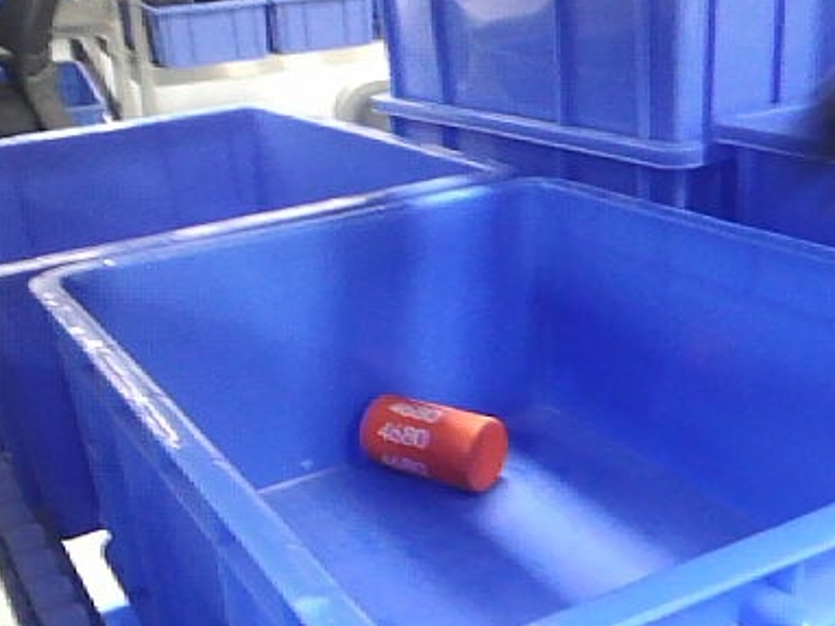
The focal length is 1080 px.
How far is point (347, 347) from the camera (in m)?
0.648
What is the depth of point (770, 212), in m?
0.723
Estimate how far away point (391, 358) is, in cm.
66.7
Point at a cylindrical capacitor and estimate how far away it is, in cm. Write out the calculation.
Location: (417, 437)
Endpoints: (362, 419), (503, 460)
Span in the image = √((503 − 362)² + (460 − 419)²) = 147 px
Physical span ≈ 9.2 cm
Distance = focal length × physical span / span in the image = 1080 × 9.2 / 147 = 67.6 cm
